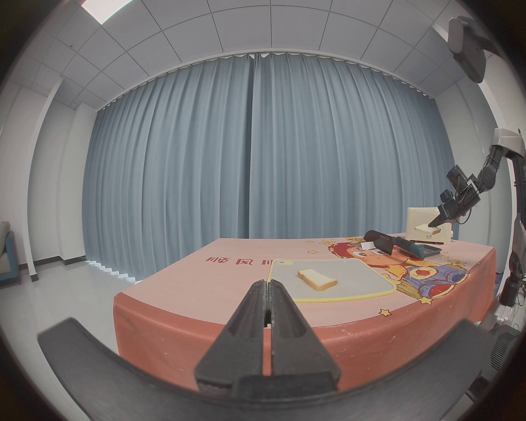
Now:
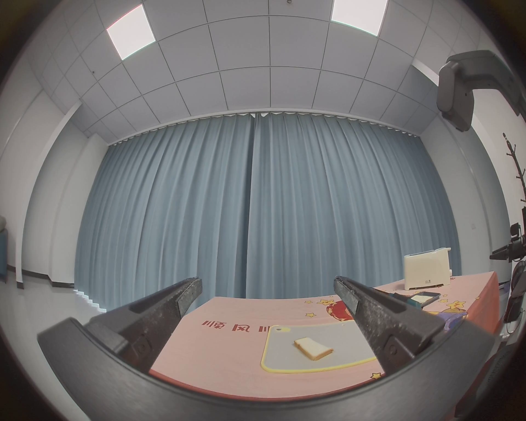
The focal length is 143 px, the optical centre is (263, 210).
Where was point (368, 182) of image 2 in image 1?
[376, 133]
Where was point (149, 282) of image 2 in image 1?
[156, 237]
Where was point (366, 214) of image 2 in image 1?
[371, 165]
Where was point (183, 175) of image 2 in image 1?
[178, 124]
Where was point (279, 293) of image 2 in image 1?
[281, 235]
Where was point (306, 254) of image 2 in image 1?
[308, 199]
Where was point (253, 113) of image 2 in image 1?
[252, 54]
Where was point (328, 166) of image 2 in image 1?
[335, 112]
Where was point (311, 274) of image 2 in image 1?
[312, 219]
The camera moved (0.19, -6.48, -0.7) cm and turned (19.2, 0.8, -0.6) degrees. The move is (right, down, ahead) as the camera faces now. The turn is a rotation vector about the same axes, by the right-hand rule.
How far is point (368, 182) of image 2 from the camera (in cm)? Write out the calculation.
In image 1: (376, 133)
Lens distortion: too large to triangulate
Depth: about 138.7 cm
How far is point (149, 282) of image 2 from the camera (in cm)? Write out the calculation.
In image 1: (156, 237)
Lens distortion: too large to triangulate
Depth: about 112.4 cm
